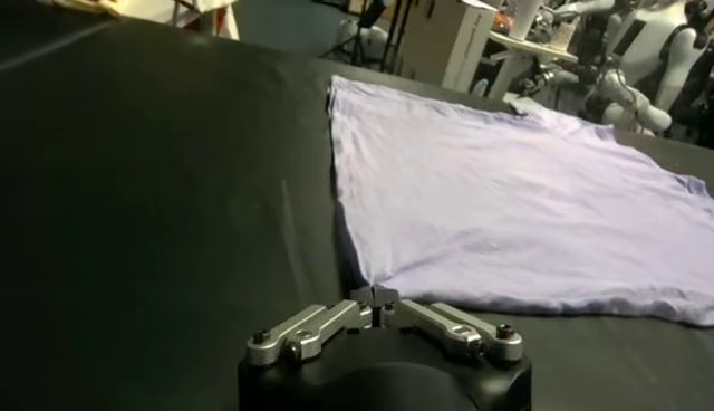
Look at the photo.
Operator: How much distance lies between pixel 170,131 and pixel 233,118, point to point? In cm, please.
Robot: 6.7 cm.
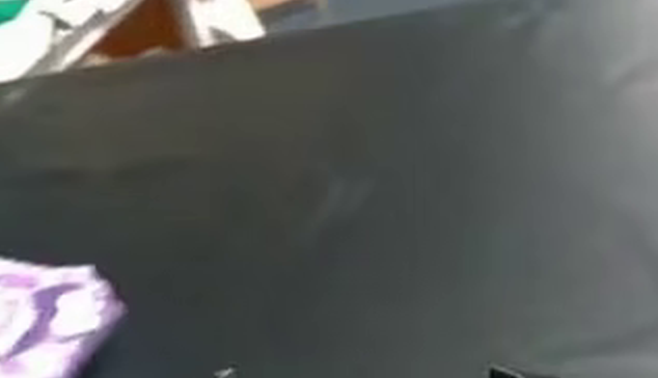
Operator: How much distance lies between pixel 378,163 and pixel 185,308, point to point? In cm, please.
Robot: 15.2 cm.
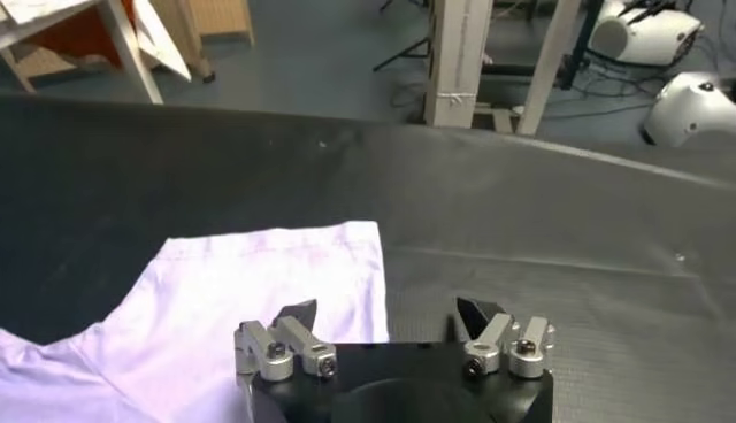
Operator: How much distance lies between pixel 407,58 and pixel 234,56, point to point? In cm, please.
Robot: 107.7 cm.
